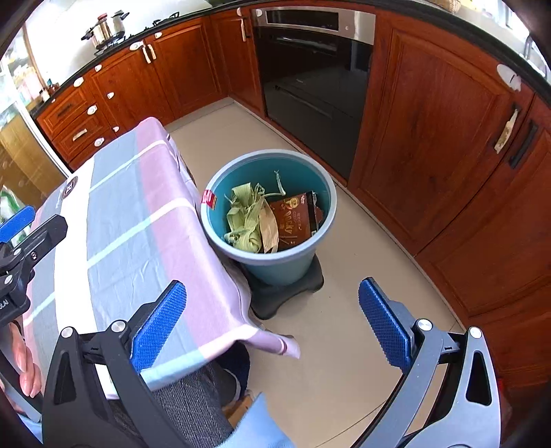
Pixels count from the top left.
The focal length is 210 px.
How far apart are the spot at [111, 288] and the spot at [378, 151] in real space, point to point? ~69.5 cm
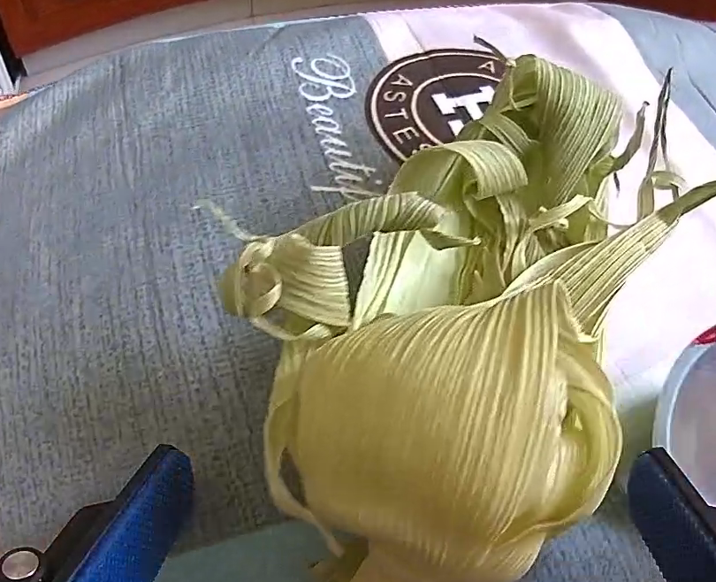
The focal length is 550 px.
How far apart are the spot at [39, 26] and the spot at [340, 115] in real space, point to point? ~94.9 cm
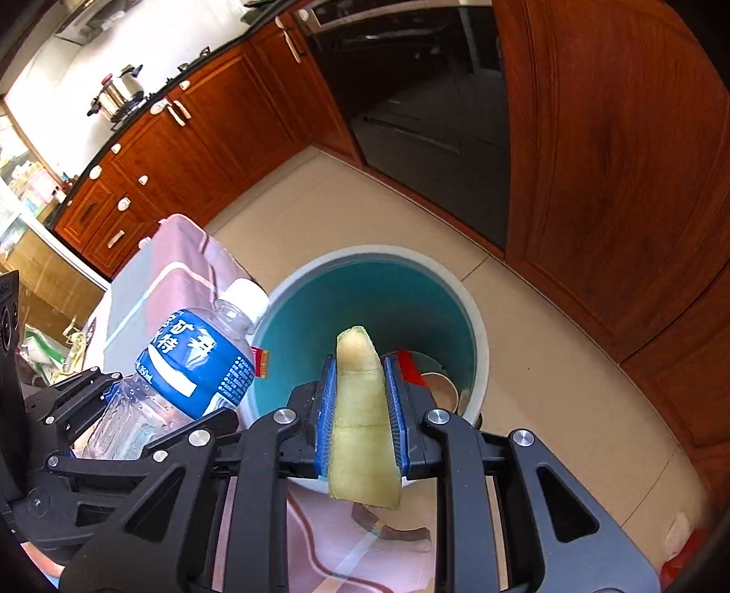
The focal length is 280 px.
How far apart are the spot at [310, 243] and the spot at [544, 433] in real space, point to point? ~91.3 cm
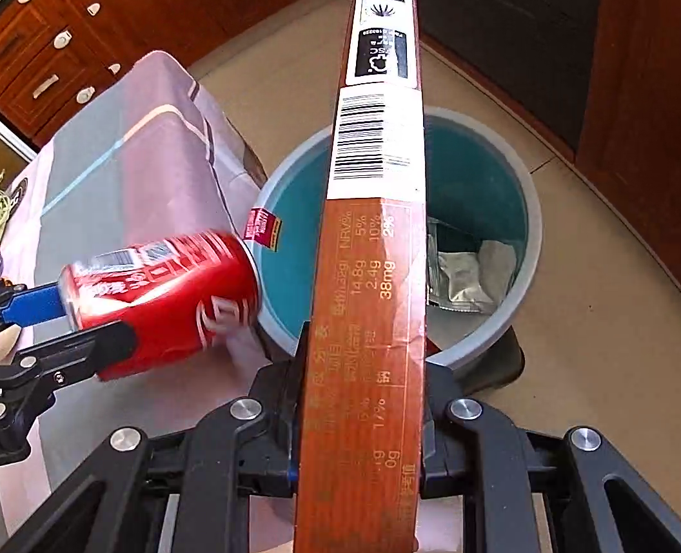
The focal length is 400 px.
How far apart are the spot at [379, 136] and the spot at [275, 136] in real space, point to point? ~99.6 cm
